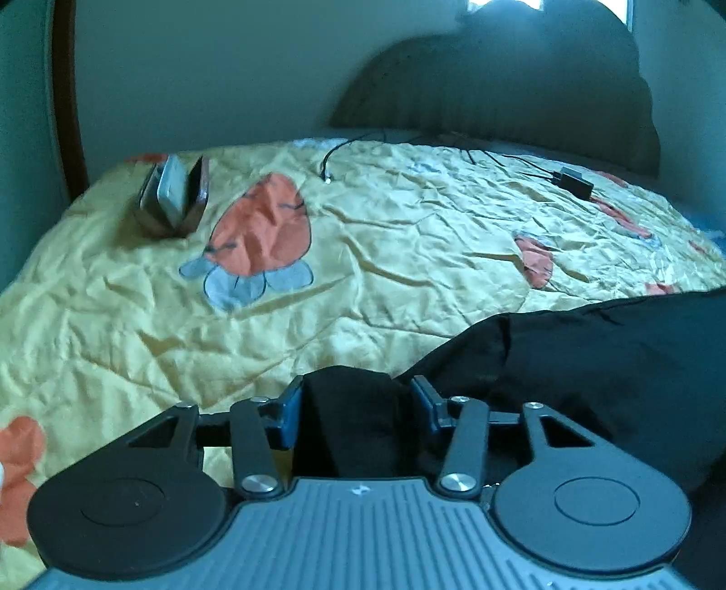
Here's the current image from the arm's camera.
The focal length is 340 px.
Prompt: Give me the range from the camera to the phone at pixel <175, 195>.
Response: 10.2 inches

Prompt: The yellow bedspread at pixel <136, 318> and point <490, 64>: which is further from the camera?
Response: point <490, 64>

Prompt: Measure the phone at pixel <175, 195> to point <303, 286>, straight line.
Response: 6.2 inches

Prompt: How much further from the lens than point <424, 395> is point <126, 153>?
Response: 23.1 inches

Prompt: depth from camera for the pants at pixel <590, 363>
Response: 6.7 inches

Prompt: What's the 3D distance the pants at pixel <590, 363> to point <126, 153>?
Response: 41.1 inches

